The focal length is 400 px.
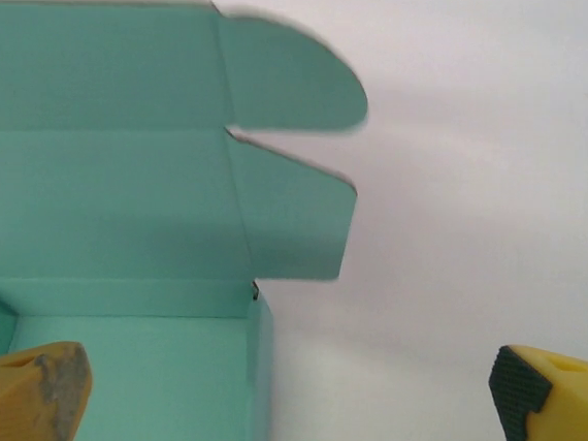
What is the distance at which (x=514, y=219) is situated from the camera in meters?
0.245

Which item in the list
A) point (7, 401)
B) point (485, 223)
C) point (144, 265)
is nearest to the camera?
point (7, 401)

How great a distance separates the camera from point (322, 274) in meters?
0.171

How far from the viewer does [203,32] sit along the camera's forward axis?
0.270 ft

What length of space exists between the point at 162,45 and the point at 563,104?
0.945 feet

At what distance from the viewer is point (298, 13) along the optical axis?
1.009 feet

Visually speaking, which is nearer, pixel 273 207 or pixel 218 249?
pixel 273 207

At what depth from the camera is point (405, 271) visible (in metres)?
0.234

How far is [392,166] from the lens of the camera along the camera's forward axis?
258 millimetres

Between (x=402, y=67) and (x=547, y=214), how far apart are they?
13.7 centimetres

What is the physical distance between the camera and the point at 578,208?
9.72 inches

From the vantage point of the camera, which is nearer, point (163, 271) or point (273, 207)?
point (273, 207)

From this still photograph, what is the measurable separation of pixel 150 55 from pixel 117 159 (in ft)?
0.128

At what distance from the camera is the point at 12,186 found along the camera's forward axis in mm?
126

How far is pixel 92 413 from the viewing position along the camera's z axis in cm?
20.7

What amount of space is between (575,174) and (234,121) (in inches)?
9.71

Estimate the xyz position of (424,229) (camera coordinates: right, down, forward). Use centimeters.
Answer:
(7.8, 0.6, 24.3)

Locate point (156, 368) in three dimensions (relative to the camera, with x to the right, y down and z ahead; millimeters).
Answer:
(-74, 79, 215)

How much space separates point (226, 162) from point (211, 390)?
0.476 feet

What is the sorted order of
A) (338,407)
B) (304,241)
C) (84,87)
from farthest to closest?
(338,407) > (304,241) > (84,87)

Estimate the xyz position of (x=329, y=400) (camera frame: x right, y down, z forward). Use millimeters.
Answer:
(18, 93, 210)

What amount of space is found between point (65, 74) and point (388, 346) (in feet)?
0.635
